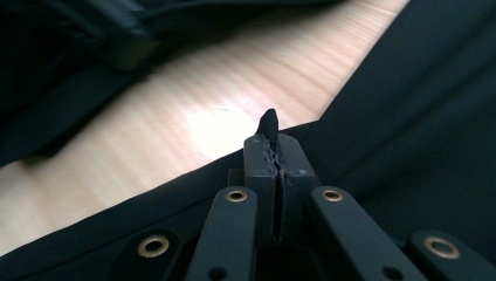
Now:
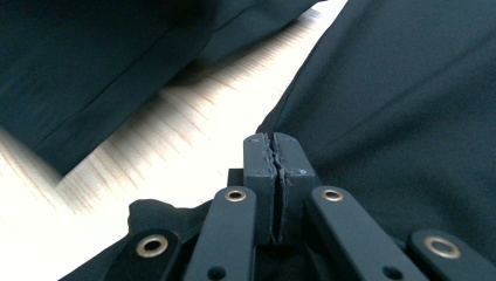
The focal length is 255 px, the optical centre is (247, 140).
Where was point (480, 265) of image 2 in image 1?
on the gripper
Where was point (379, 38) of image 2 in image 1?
[449, 34]
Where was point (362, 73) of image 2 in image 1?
[431, 69]
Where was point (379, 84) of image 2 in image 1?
[449, 82]
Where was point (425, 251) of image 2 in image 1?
on the gripper
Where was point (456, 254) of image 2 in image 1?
on the gripper
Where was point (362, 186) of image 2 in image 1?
[434, 182]
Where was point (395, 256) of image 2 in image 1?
on the gripper
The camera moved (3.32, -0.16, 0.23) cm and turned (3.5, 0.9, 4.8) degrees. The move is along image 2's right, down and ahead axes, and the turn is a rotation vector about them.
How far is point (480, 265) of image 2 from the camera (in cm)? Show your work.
Match in image 1: it moves with the camera, so can't triangulate
Depth by eye ≈ 4.9 cm
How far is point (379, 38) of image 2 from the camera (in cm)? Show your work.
Match in image 1: (449, 34)
Lens distortion: small
Corrected for the turn = (449, 34) rotated by (-3.5, -0.9, -4.8) degrees = (429, 37)
Parallax in x = 429 − 379 = 50 px
Pixels from centre = 429 − 247 = 182 px
Depth = (focal length × move right − pixels from centre × move ahead) ÷ parallax = (255 × 3.32 − 182 × 0.23) ÷ 50 = (846.6 − 41.86) ÷ 50 = 804.74 ÷ 50 = 16.1 cm
